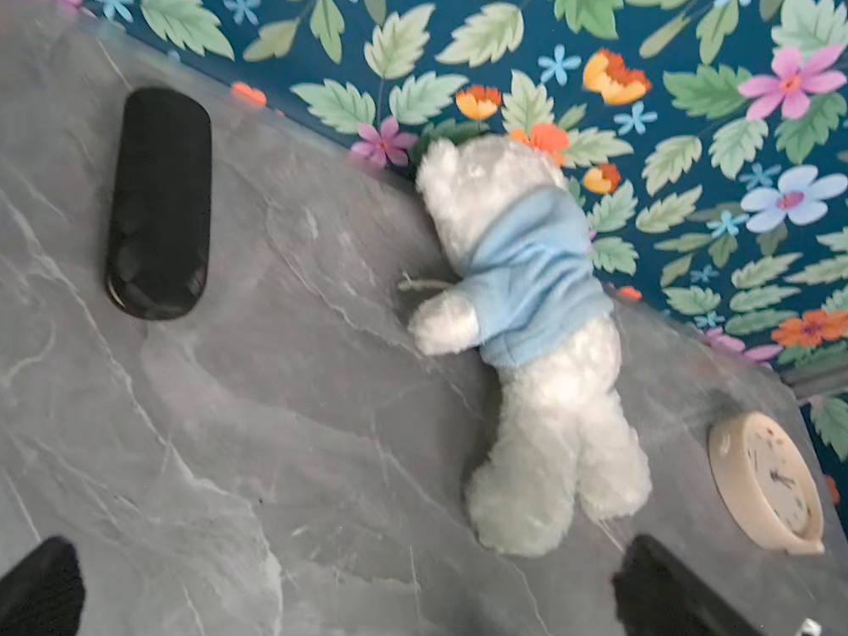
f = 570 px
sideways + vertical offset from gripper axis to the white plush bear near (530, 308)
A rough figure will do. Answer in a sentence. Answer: The in-plane displacement from the gripper axis to the white plush bear near (530, 308) amounts to 13 centimetres to the right and 14 centimetres down.
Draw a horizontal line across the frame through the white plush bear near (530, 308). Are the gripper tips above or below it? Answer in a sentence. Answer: The gripper tips appear below the white plush bear near (530, 308) in the frame.
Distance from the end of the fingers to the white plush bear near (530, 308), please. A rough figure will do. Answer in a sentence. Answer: From the fingertips, the distance to the white plush bear near (530, 308) comes to 35 centimetres.
